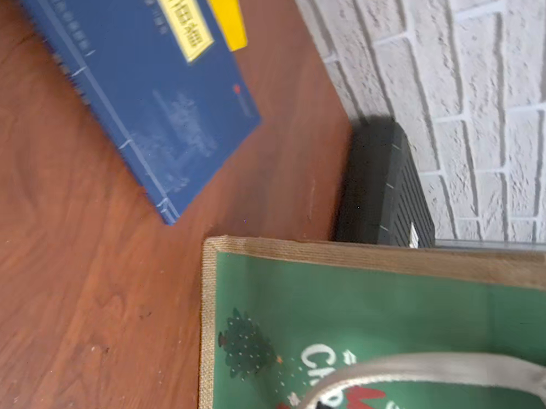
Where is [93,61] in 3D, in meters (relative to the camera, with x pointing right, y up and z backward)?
(-0.106, 0.078, -0.202)

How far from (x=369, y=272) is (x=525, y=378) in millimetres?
94

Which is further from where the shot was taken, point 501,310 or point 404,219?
point 404,219

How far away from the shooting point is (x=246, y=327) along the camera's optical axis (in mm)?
303

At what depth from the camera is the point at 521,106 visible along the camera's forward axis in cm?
57.1

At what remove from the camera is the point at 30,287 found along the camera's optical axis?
0.633 ft

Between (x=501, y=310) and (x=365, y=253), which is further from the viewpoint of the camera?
(x=365, y=253)

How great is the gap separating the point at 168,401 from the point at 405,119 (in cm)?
53.2

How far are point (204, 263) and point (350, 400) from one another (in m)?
0.148

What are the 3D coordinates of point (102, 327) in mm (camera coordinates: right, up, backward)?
(-116, -78, -234)

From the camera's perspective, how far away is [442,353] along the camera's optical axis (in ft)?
0.796

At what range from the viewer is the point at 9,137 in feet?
0.600

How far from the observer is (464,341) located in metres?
0.241

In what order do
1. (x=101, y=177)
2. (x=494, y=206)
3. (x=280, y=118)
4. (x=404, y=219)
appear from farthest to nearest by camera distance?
(x=494, y=206), (x=404, y=219), (x=280, y=118), (x=101, y=177)

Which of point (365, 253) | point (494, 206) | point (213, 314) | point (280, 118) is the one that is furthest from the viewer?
point (494, 206)

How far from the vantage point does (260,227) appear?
398mm

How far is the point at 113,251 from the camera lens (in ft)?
0.796

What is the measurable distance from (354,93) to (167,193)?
432 millimetres

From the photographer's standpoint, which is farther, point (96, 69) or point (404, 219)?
point (404, 219)

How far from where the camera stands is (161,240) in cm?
27.9

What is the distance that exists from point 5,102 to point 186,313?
7.87 inches

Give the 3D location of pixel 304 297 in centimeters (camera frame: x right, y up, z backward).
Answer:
(2.1, -6.5, -28.3)

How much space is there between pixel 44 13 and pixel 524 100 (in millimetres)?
596
